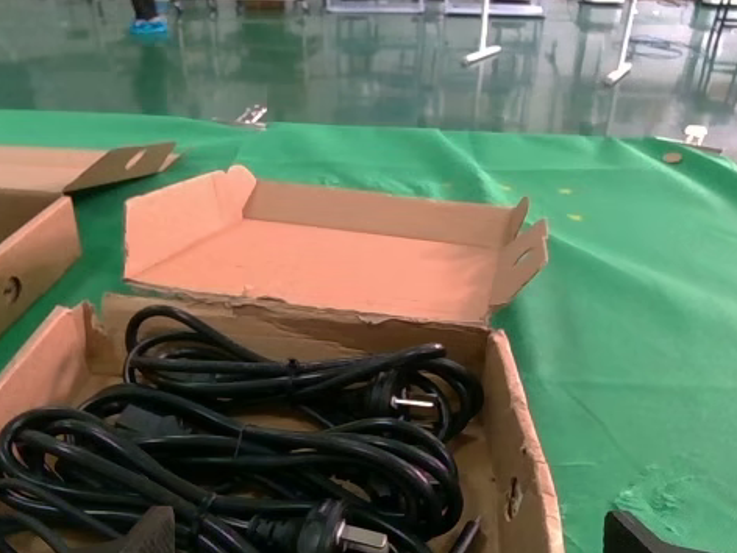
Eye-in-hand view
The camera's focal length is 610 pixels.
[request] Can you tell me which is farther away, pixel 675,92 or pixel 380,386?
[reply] pixel 675,92
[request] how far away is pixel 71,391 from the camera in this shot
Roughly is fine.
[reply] 337 mm
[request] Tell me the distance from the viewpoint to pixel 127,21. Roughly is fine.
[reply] 4605 mm
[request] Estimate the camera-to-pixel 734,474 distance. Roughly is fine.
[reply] 294 mm
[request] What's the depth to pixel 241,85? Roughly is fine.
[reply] 3362 mm
